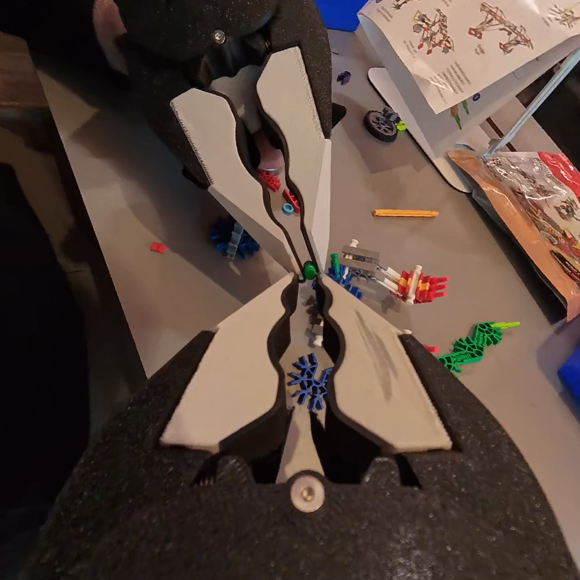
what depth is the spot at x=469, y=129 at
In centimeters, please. 30.0 cm.
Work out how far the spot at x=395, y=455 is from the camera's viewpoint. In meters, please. 0.059 m.
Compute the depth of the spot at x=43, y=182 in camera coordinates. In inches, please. 12.2 in.
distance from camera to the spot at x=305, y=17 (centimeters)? 13.8 cm.
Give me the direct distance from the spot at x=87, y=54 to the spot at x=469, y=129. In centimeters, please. 34.2 cm.
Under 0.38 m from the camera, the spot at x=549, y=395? Yes.
